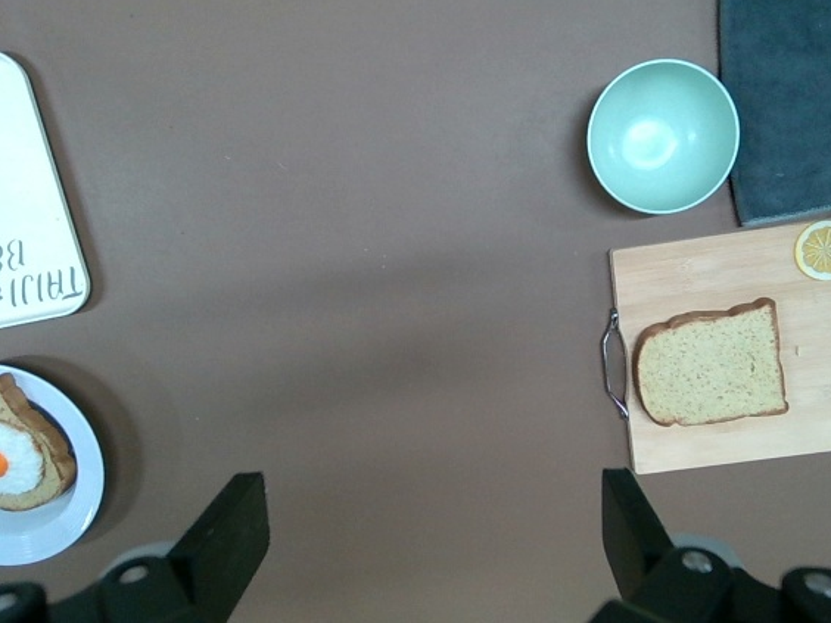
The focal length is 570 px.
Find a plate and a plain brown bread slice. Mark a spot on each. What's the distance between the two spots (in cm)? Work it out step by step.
Plate: at (33, 535), depth ≈ 60.2 cm
Plain brown bread slice: at (707, 365), depth ≈ 55.2 cm
Gap in the image plane ≈ 72.2 cm
Depth gap = 60.2 − 55.2 = 5.0 cm
Straight-line distance = √(gap in the image plane² + depth gap²) = √(72.2² + 5.0²) = 72.4 cm
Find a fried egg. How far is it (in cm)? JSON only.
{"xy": [25, 454], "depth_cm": 57.2}
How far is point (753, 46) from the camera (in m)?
0.532
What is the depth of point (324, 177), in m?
0.563
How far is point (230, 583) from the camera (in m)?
0.126
